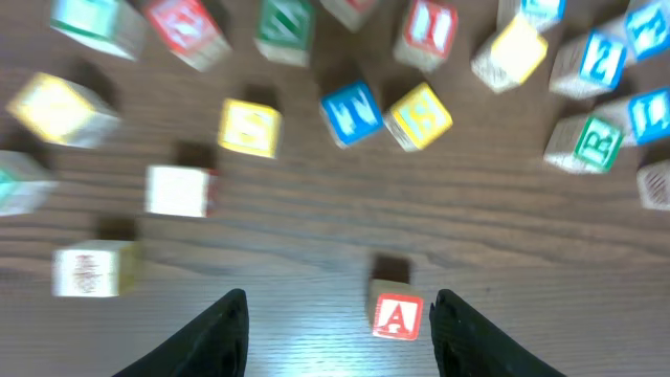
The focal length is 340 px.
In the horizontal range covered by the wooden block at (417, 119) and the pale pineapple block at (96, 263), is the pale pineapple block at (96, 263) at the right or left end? left
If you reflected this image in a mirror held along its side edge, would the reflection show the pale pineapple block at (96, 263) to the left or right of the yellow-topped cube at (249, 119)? right
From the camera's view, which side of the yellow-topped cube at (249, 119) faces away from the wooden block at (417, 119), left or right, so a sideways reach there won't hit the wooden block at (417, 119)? left
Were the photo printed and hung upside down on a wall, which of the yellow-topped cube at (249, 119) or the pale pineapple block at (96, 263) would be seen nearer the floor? the yellow-topped cube
